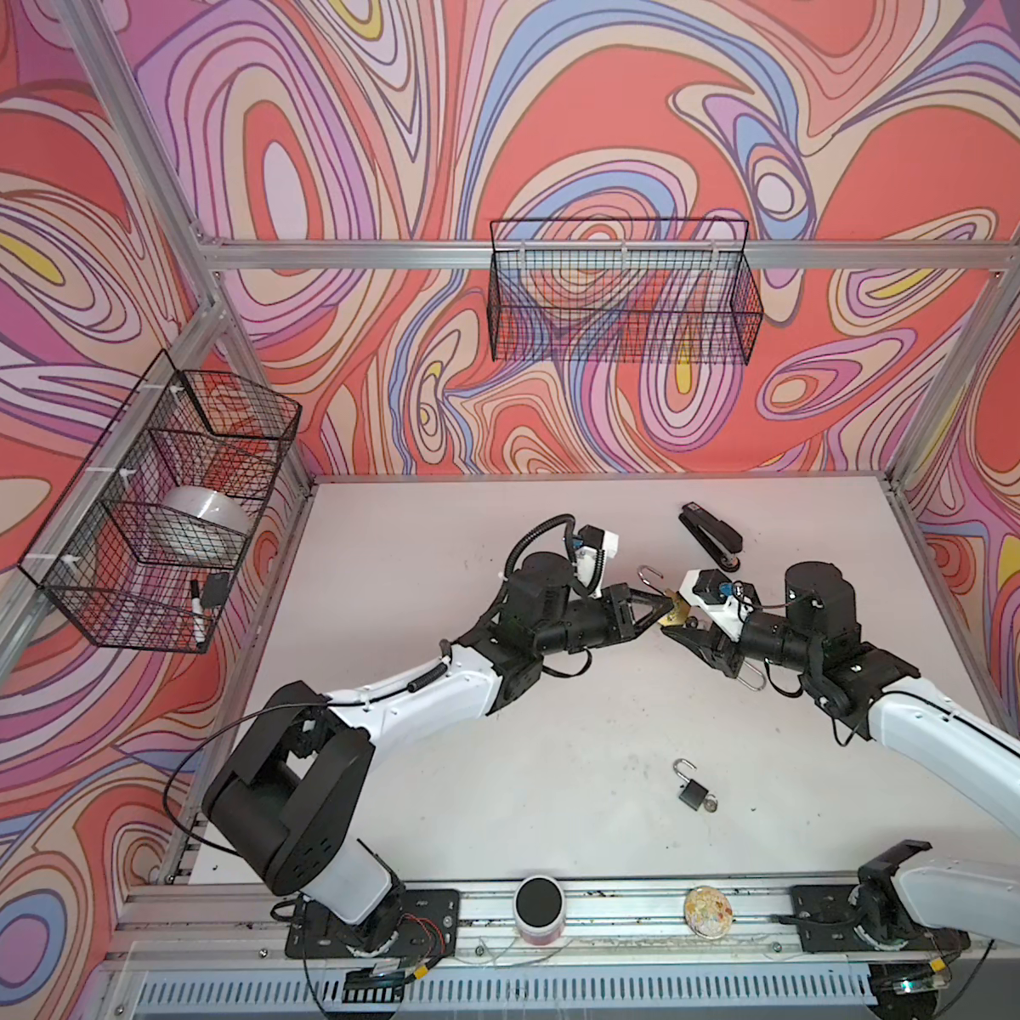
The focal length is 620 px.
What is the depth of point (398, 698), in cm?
52.0
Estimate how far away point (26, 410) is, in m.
0.638
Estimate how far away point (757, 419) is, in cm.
119.0
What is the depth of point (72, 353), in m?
0.703
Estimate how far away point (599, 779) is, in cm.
86.3
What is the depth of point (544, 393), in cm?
114.6
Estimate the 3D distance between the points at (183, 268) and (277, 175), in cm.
19.9
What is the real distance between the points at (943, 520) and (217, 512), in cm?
117.9
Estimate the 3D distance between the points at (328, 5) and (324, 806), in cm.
86.9
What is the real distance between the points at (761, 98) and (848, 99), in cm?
11.4
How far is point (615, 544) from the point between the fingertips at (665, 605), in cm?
10.4
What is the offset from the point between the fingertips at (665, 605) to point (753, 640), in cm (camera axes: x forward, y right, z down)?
-8.9, 8.6, 3.0
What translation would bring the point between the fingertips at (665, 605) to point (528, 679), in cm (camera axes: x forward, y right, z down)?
-13.6, -16.6, 6.4
